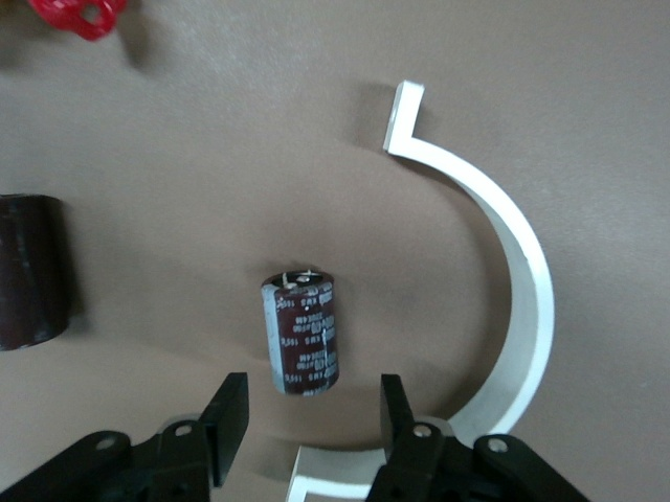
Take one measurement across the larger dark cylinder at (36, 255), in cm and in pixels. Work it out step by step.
True size ≈ 6.3 cm
Edge pixels: (36, 195), (36, 344)
Size in the image = 344 - 195 = 149 px
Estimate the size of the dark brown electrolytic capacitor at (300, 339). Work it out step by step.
True size ≈ 5.2 cm
Edge pixels: (297, 271), (304, 395)
Size in the image = √((304 - 297)² + (395 - 271)²) = 124 px
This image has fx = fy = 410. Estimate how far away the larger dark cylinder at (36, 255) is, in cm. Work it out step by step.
Distance = focal length · true size / size in the image = 410 · 6.3 / 149 = 17.3 cm
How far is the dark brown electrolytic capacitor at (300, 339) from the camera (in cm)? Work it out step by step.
Distance = focal length · true size / size in the image = 410 · 5.2 / 124 = 17.2 cm
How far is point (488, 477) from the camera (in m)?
0.100
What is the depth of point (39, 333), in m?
0.169
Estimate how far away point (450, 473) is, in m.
0.105
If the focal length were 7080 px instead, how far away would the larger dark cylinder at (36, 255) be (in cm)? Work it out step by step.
Distance = focal length · true size / size in the image = 7080 · 6.3 / 149 = 299.4 cm
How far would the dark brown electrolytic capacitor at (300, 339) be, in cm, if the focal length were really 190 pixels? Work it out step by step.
Distance = focal length · true size / size in the image = 190 · 5.2 / 124 = 8.0 cm
